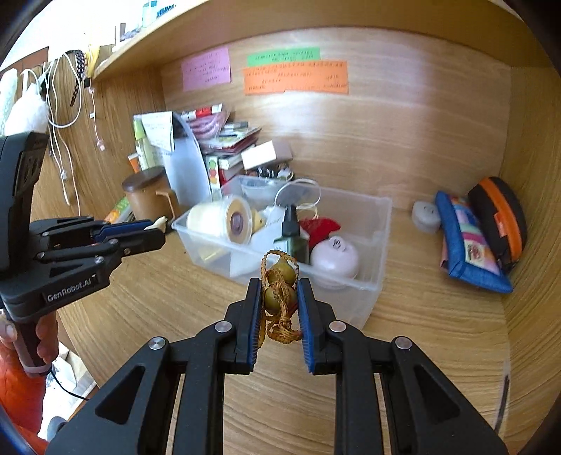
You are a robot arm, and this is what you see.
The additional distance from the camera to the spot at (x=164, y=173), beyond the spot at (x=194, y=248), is 66 millimeters.
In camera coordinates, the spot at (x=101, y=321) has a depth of 219 millimeters.
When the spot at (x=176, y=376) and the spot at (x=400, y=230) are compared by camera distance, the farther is the spot at (x=400, y=230).
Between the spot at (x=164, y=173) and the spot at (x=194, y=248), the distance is 168 millimeters.
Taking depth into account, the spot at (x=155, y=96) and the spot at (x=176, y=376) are 619 millimeters apart.
